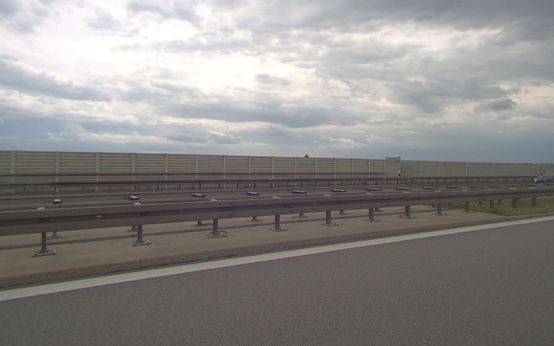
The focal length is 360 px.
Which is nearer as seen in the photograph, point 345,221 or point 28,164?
point 345,221

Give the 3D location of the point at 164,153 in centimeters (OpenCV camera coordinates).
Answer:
(-698, -117, 2197)

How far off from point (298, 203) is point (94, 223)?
3619mm

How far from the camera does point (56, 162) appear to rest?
1862 cm

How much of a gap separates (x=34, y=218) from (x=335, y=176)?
82.5 ft

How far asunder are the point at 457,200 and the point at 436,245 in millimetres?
6344

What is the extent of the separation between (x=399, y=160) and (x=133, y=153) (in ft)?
84.3

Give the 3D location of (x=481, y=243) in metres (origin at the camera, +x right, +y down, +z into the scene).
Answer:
(3.63, 1.19, 6.84)

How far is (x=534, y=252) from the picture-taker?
21.0 feet

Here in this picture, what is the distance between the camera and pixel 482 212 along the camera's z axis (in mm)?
10089

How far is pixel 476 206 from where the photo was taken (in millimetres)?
11242

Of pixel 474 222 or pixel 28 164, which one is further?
pixel 28 164

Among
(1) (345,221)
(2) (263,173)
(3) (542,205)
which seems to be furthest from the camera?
(2) (263,173)

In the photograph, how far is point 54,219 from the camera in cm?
471

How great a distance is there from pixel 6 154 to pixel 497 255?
67.6 feet

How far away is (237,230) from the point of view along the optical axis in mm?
6619

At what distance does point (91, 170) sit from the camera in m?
19.6

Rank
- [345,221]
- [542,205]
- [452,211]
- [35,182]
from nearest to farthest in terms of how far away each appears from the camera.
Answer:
1. [345,221]
2. [452,211]
3. [542,205]
4. [35,182]

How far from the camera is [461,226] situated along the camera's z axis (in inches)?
334

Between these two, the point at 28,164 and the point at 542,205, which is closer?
the point at 542,205

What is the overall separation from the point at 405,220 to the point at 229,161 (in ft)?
57.1

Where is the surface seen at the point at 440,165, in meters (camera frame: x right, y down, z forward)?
(17.10, -0.74, 39.61)

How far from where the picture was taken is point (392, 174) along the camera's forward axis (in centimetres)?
3232
